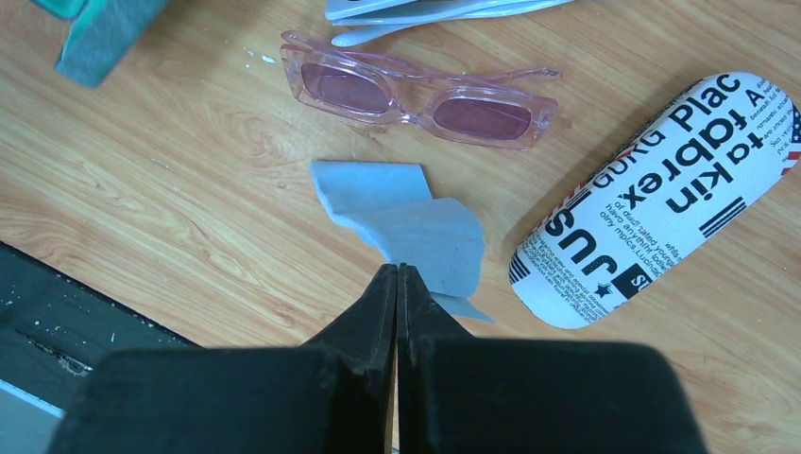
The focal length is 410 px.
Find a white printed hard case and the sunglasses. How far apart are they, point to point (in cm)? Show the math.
White printed hard case: at (662, 198), depth ≈ 19.8 cm
Sunglasses: at (482, 118), depth ≈ 21.1 cm
Difference in the image plane ≈ 9.6 cm
Depth difference = 21.1 - 19.8 = 1.3 cm
Total distance = √(difference in the image plane² + depth difference²) = √(9.6² + 1.3²) = 9.7 cm
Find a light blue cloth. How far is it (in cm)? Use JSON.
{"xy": [406, 224], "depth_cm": 18.4}
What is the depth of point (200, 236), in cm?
27.9
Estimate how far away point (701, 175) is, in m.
0.19
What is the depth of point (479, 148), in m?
0.24
